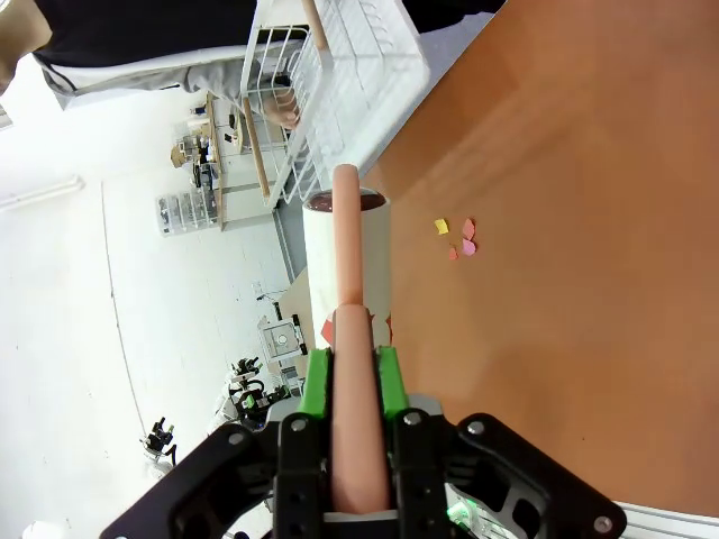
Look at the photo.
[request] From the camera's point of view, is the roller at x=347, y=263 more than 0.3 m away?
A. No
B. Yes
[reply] A. No
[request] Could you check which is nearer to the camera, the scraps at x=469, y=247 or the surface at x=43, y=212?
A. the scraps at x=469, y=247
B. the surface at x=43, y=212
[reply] A. the scraps at x=469, y=247
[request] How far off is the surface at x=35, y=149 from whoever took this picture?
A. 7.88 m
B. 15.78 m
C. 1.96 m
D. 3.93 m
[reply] D. 3.93 m
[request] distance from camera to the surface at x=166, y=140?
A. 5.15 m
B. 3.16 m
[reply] A. 5.15 m
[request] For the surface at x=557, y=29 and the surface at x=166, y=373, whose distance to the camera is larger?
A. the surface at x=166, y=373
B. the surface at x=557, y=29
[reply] A. the surface at x=166, y=373
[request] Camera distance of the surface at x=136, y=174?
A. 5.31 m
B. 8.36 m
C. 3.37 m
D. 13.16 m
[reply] A. 5.31 m
